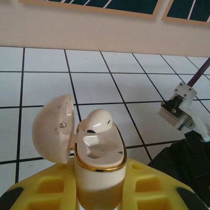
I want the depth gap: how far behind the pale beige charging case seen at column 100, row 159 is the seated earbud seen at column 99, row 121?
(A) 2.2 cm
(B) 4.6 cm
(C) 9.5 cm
A
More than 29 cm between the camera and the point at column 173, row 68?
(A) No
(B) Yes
B
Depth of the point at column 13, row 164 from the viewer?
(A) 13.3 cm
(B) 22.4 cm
B
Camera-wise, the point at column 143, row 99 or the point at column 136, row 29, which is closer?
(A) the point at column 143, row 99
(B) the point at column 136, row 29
A
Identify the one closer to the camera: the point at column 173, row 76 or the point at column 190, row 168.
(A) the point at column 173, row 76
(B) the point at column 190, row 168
B
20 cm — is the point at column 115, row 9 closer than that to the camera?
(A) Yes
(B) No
B
